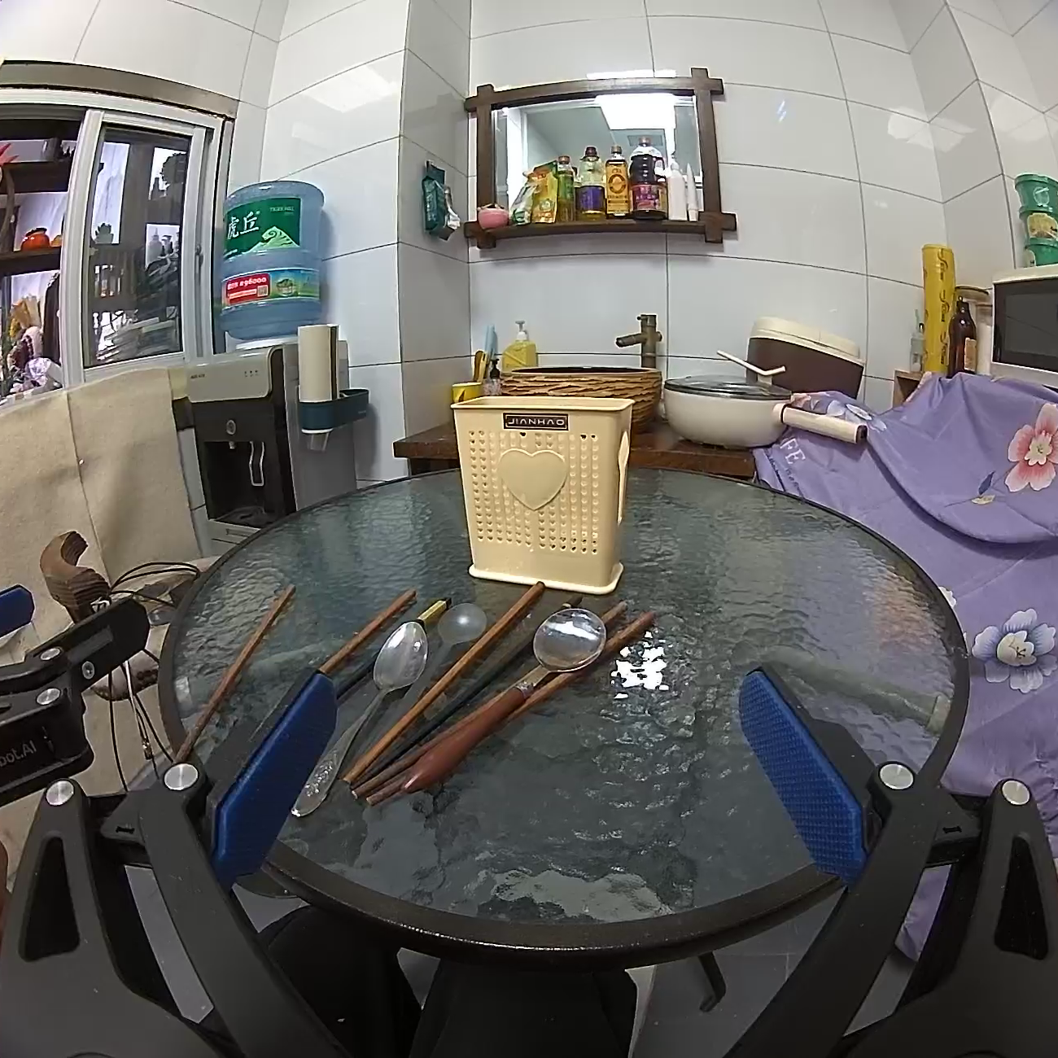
How much is the width of the cream perforated utensil holder at pixel column 542, row 461?
13.6 cm
What is the distance between the cream perforated utensil holder at pixel column 542, row 461 and the metal spoon at pixel column 402, row 659, measured point to point?
18.5 cm
